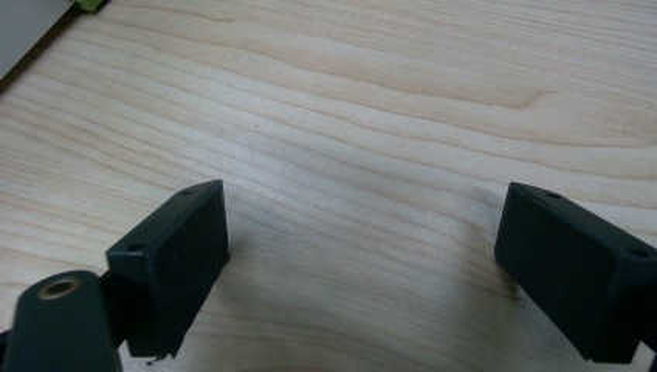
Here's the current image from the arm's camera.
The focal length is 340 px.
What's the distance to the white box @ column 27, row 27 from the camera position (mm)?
It's 132 millimetres away.
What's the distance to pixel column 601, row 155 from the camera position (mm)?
It's 115 millimetres away.
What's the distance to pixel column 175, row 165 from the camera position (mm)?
It's 115 millimetres away.
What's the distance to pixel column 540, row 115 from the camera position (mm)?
It's 124 millimetres away.
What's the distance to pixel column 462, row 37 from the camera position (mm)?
It's 143 millimetres away.
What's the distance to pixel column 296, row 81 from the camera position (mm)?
It's 132 millimetres away.
